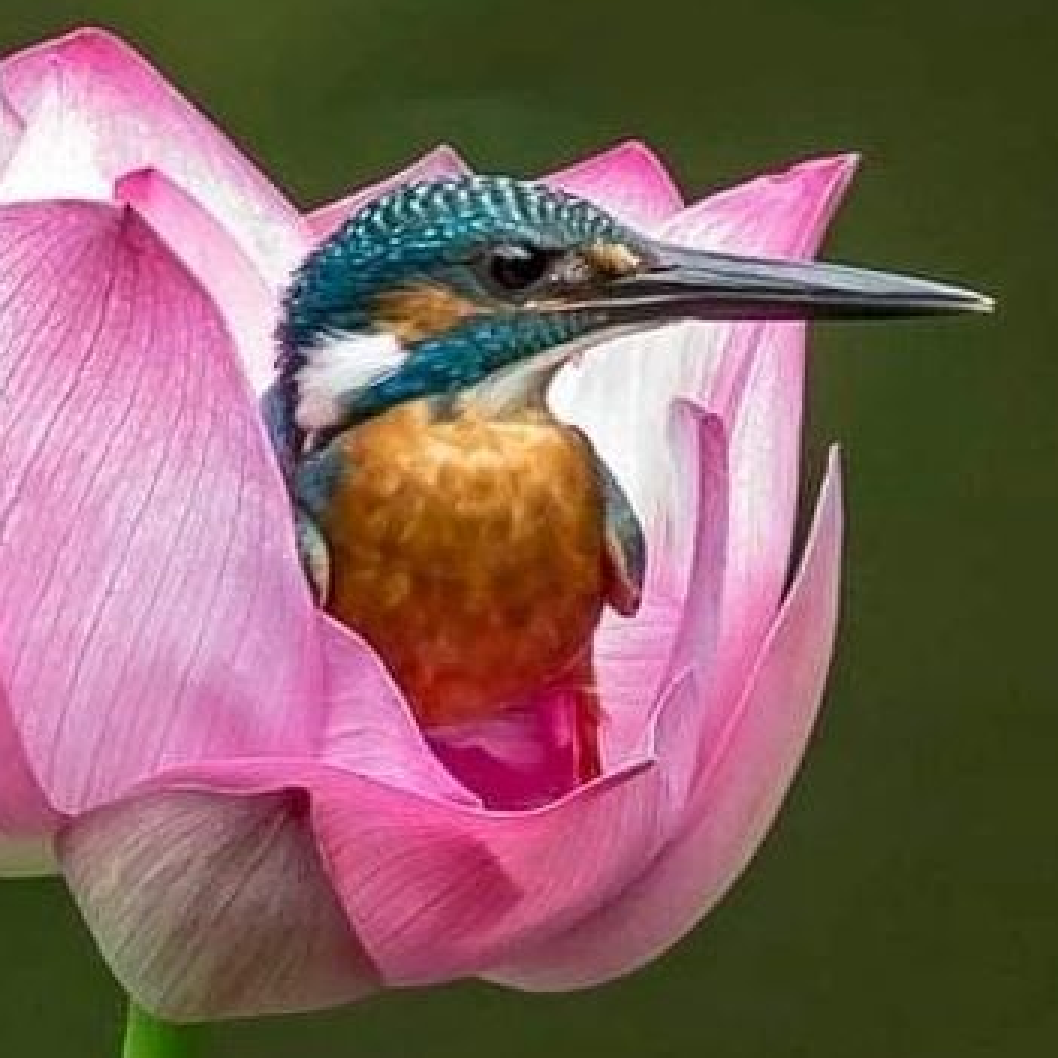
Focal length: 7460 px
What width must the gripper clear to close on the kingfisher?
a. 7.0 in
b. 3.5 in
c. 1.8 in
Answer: c
